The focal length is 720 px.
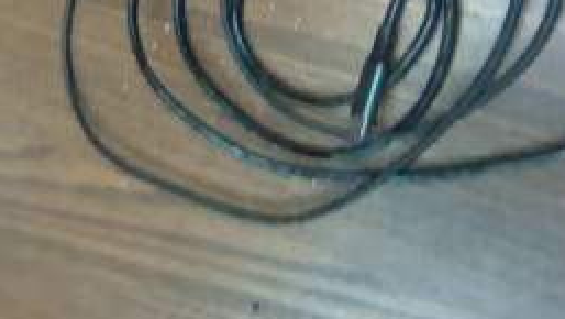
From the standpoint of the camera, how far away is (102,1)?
0.344m

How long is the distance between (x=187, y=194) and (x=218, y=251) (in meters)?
0.031

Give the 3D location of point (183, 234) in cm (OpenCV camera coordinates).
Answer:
(-4.9, 3.7, 35.1)

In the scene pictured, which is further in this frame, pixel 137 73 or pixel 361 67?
pixel 137 73

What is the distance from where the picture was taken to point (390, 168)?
0.302 metres

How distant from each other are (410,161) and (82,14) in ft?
0.574

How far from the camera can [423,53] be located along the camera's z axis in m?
0.292

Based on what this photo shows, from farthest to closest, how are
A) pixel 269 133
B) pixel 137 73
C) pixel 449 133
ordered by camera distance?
pixel 137 73, pixel 269 133, pixel 449 133

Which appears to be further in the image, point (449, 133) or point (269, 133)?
point (269, 133)

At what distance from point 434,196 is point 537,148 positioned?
41 mm

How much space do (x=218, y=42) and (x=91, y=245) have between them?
0.134 m

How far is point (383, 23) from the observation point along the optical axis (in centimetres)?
29.1

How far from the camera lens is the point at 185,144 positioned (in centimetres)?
34.1

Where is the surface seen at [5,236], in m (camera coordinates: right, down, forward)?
(-0.163, 0.046, 0.400)

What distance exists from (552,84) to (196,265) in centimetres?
17.3

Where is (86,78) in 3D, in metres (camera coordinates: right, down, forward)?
(-0.101, -0.042, 0.356)

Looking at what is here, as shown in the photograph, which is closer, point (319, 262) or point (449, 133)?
point (449, 133)

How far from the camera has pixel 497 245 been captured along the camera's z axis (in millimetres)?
296

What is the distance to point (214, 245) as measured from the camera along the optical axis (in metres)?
0.344

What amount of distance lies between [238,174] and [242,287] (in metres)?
0.054

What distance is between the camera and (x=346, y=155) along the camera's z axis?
0.311 meters

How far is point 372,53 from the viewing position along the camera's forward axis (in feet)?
0.961

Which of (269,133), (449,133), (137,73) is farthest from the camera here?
(137,73)
